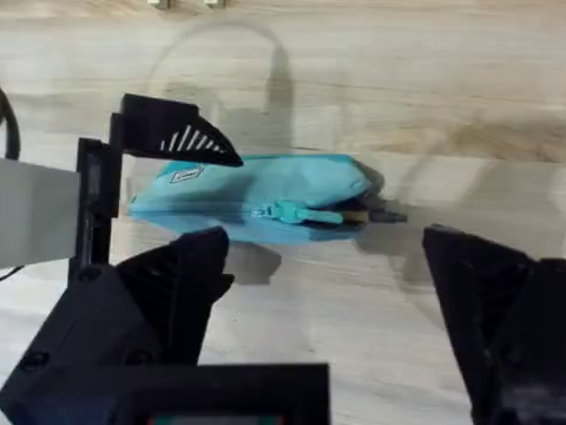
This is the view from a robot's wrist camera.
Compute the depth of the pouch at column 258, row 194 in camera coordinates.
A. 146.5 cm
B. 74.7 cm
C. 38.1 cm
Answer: C
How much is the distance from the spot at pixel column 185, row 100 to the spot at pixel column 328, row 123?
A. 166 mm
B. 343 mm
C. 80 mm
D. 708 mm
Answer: A
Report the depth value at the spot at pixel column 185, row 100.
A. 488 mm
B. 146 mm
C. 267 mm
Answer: A
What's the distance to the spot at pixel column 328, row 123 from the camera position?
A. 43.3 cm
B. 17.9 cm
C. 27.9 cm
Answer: A
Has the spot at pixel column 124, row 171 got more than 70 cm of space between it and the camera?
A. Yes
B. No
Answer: B
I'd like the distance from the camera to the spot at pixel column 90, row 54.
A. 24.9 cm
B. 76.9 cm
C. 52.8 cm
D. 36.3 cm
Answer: C
